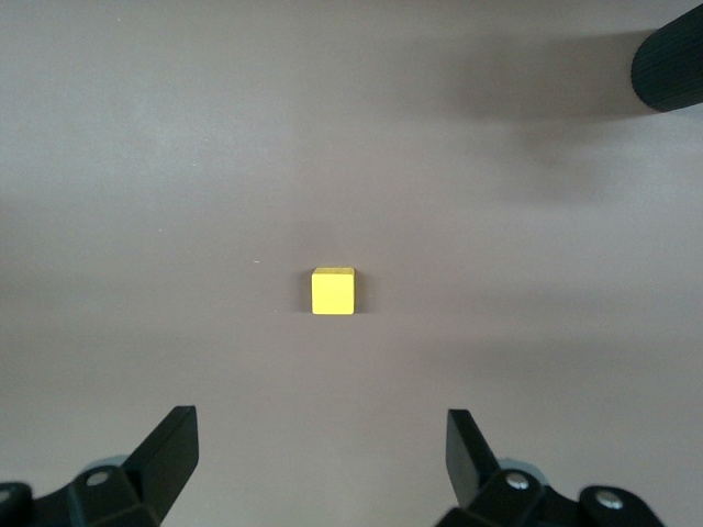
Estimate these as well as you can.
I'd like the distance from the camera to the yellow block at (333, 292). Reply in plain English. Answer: The yellow block at (333, 292) sits 504 millimeters from the camera.
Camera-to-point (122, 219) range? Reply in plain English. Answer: Point (122, 219) is at a depth of 547 millimeters.
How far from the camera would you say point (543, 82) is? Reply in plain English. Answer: The camera sees point (543, 82) at a depth of 506 millimeters.
